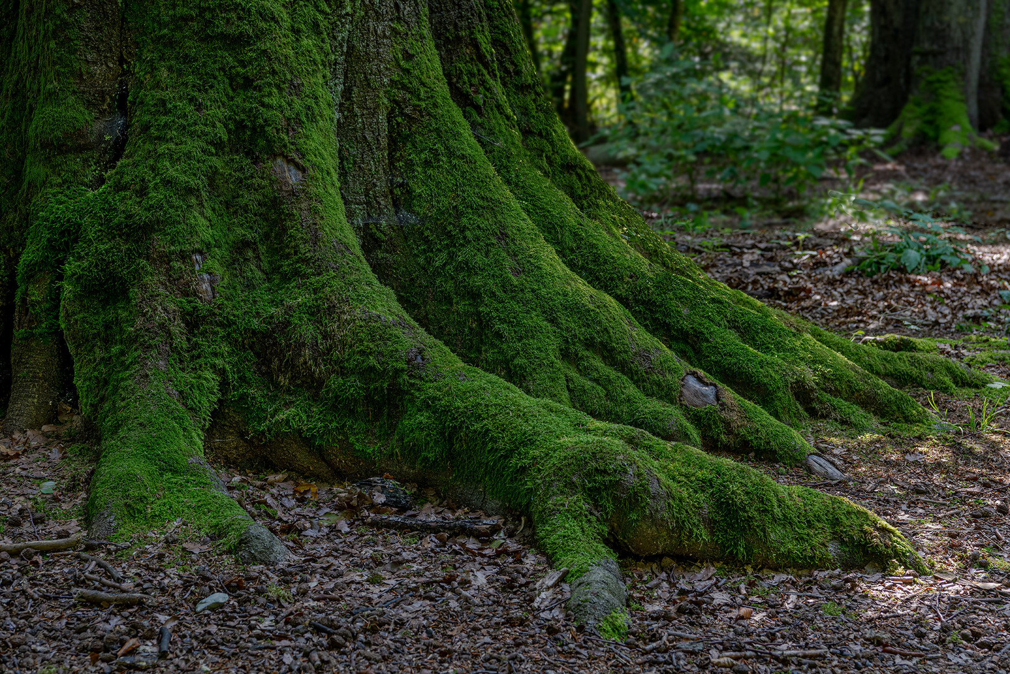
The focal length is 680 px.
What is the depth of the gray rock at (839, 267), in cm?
813.3
